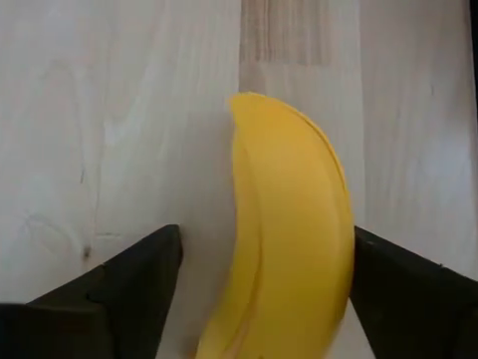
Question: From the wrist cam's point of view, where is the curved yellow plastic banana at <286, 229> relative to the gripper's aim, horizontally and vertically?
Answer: Right 8 millimeters; up 13 millimeters

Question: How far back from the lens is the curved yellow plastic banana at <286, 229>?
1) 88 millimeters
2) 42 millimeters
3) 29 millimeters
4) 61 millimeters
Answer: 1

